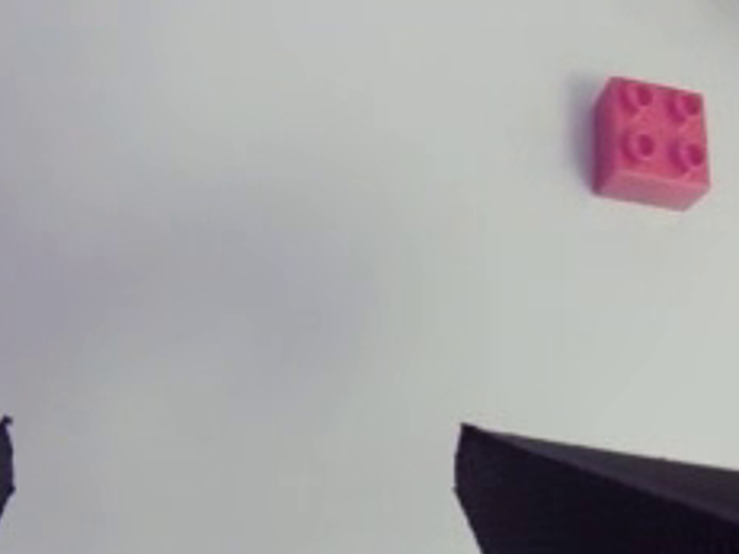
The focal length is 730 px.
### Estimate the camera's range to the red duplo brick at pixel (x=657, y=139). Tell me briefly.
I'd estimate 19.8 cm.

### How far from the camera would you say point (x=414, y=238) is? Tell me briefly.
The depth is 21.0 cm.

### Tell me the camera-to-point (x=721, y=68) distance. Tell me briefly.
Point (x=721, y=68) sits about 22.8 cm away.

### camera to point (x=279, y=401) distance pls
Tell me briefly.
Roughly 19.7 cm from the viewpoint.

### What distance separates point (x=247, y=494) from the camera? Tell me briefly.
Point (x=247, y=494) sits about 19.0 cm away.

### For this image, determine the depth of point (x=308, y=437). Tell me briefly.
19.5 cm or so.

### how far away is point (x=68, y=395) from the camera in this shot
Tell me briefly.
Somewhere near 19.6 cm.

